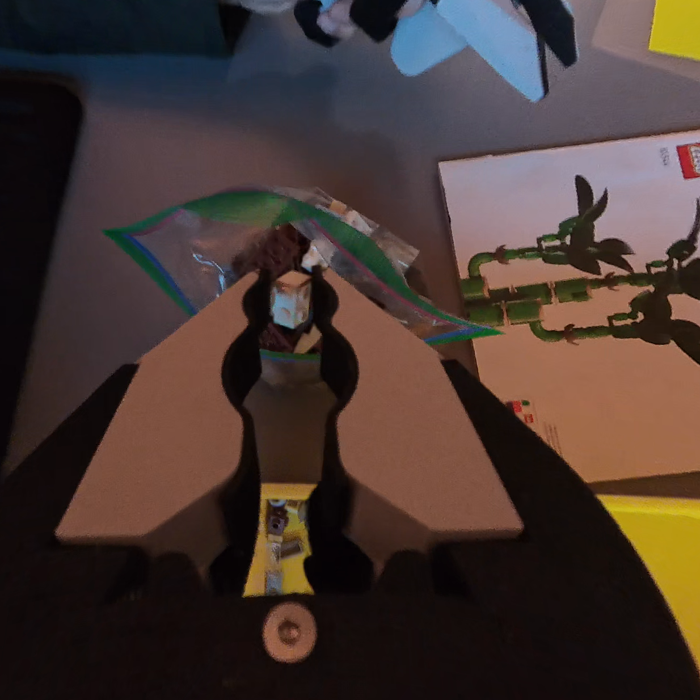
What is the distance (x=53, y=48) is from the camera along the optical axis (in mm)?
269

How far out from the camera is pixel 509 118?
29.9 cm

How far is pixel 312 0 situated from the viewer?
0.817ft

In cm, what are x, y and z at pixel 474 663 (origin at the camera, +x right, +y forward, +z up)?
(1.2, 5.3, -3.2)

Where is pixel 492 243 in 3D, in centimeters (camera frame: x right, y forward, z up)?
(8.4, 28.5, 6.7)

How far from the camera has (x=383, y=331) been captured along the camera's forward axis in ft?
0.350

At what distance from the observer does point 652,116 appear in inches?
11.98

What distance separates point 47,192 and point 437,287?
0.824ft

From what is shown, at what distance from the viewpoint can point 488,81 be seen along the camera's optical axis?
0.987ft

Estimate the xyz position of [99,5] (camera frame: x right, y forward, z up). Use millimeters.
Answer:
(-150, 240, 208)

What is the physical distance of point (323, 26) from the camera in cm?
25.5

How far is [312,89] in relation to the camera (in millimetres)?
293

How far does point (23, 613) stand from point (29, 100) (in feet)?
1.084

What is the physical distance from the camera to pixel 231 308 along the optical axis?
110 millimetres
